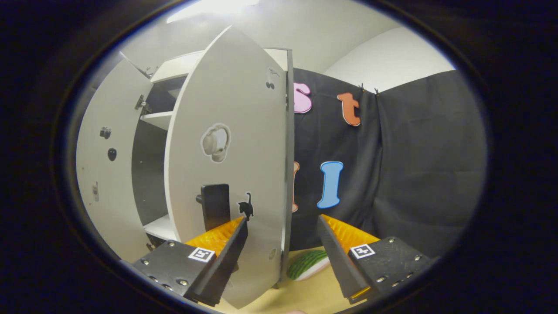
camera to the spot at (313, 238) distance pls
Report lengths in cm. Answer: Estimated at 75.6 centimetres.
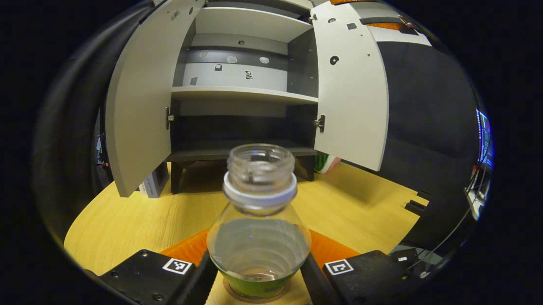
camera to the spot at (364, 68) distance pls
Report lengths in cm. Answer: Estimated at 29.0 centimetres.
